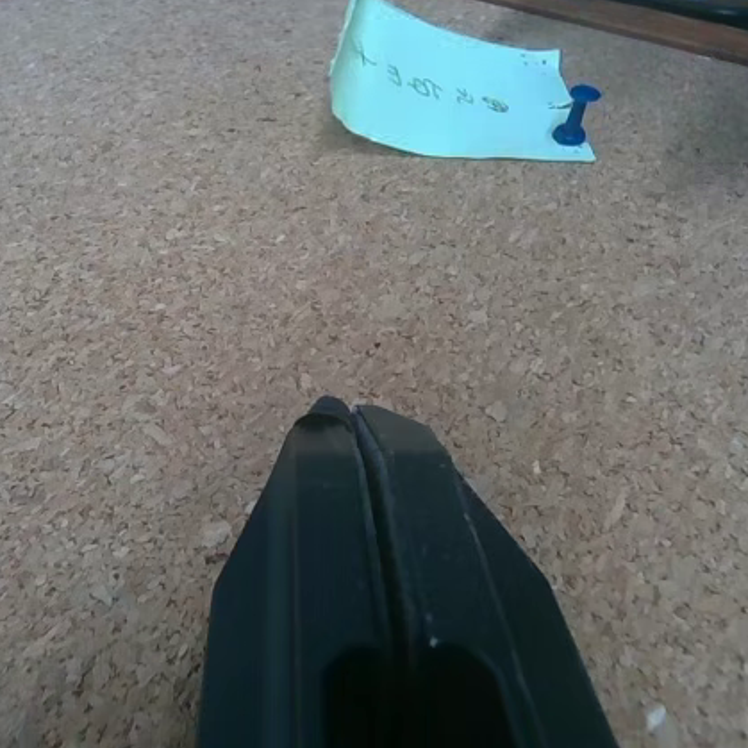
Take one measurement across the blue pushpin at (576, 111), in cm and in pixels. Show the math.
True size ≈ 1.4 cm
Edge pixels: (565, 145), (586, 87)
Size in pixels = √((586 − 565)² + (145 − 87)²) = 62 px
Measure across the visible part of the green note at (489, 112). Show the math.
True size ≈ 6.6 cm
Edge pixels: (345, 24), (568, 161)
Size in pixels = √((568 − 345)² + (161 − 24)²) = 262 px
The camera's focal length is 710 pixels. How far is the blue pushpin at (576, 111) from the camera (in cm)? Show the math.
Distance = focal length × true size / size in pixels = 710 × 1.4 / 62 = 16.0 cm
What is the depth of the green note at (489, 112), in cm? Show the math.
Distance = focal length × true size / size in pixels = 710 × 6.6 / 262 = 17.9 cm
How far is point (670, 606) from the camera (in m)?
0.092
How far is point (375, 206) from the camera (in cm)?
15.1
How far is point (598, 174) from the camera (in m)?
0.160
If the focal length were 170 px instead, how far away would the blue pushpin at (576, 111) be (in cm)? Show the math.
Distance = focal length × true size / size in pixels = 170 × 1.4 / 62 = 3.8 cm
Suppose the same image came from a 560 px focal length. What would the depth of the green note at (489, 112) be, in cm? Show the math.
Distance = focal length × true size / size in pixels = 560 × 6.6 / 262 = 14.1 cm
